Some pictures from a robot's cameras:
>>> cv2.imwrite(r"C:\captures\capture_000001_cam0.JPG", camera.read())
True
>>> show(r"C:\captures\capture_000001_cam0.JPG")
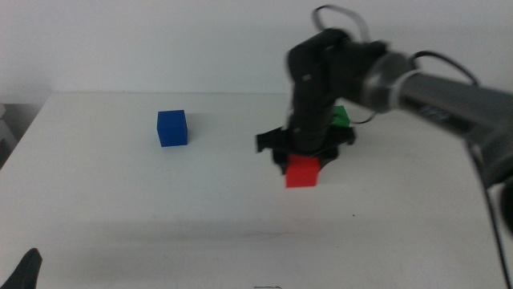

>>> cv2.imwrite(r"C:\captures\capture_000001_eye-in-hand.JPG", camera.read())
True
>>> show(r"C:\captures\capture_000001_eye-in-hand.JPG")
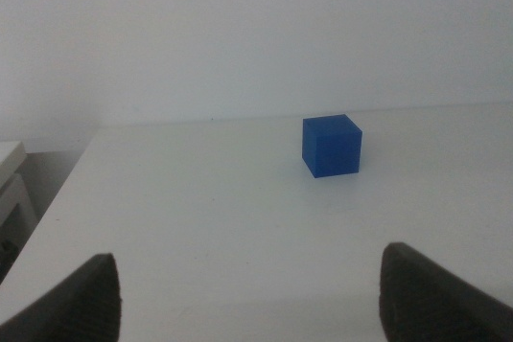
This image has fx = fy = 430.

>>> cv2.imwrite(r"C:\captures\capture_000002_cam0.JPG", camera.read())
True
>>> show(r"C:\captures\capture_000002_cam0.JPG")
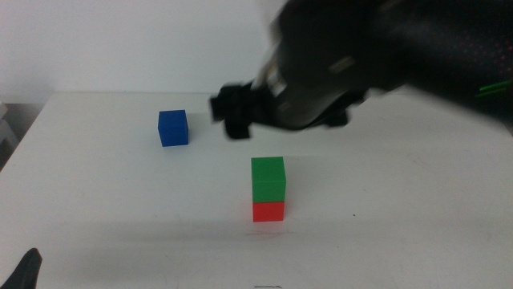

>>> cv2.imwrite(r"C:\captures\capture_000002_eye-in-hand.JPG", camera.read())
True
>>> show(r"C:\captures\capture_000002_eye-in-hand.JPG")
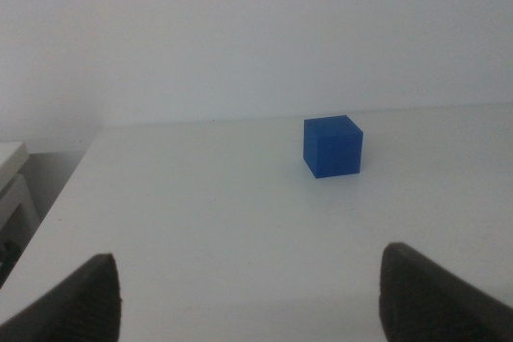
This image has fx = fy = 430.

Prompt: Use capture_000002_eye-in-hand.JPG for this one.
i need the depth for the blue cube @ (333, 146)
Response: 18.3 in

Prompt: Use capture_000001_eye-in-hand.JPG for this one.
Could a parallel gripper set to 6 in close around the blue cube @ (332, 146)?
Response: Yes

